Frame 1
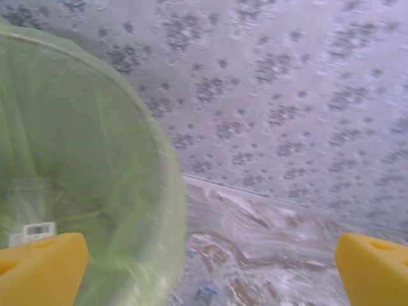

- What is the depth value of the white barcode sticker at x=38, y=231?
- roughly 33.1 centimetres
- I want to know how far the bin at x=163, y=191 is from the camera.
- roughly 17.7 centimetres
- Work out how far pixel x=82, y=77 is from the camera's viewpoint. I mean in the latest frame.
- roughly 22.2 centimetres
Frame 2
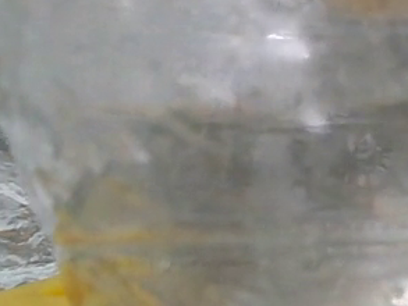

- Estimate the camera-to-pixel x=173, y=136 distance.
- roughly 14.7 centimetres
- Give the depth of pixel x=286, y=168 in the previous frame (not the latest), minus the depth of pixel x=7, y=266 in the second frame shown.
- 32.4 centimetres
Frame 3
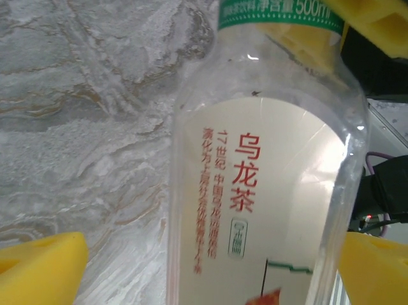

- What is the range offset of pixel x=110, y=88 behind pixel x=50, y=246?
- roughly 22.2 centimetres
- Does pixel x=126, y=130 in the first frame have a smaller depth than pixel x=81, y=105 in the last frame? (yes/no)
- yes
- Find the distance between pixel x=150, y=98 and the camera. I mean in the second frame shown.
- roughly 14.7 centimetres
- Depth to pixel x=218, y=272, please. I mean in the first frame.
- roughly 44.5 centimetres
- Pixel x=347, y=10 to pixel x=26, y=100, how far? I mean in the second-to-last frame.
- roughly 8.7 centimetres
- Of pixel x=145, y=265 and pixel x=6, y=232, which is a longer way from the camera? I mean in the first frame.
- pixel x=6, y=232
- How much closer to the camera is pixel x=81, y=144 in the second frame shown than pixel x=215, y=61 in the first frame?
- 15.6 centimetres
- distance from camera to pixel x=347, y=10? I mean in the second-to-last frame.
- roughly 13.6 centimetres
